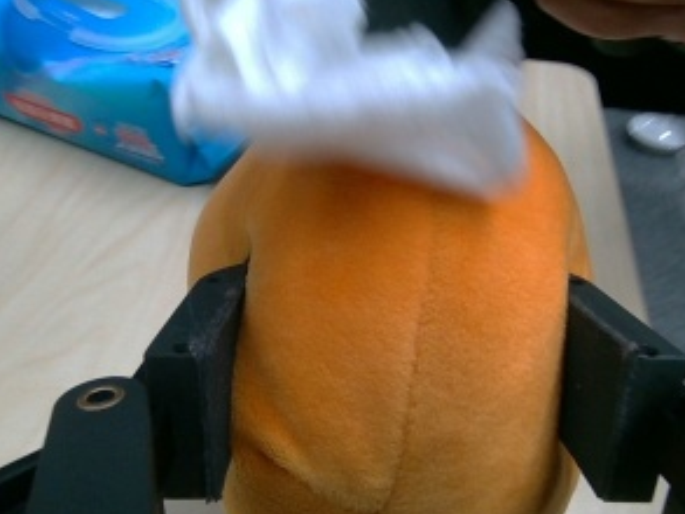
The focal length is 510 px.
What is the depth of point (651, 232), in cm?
120.2
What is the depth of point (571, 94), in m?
0.356
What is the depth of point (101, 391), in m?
0.067
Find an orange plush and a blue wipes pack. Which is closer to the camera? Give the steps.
Orange plush: at (400, 452), depth ≈ 7.2 cm
Blue wipes pack: at (64, 57), depth ≈ 26.5 cm
Comparison: 7.2 < 26.5
Closer: orange plush
